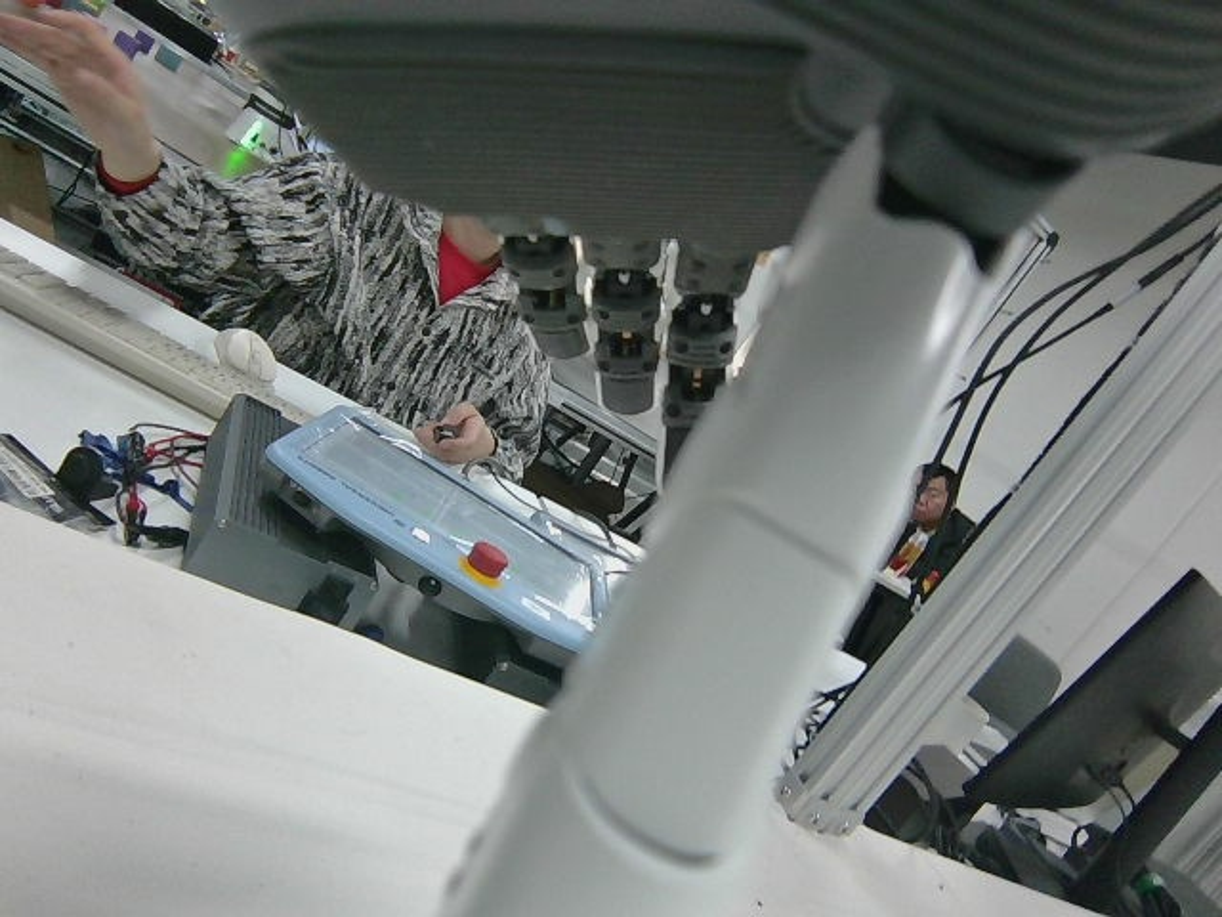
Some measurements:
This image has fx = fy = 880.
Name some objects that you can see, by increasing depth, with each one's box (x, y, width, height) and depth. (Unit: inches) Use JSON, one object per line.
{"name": "light blue control panel", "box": [265, 407, 377, 258], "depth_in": 25.3}
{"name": "black computer monitor", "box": [964, 571, 258, 338], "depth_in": 40.7}

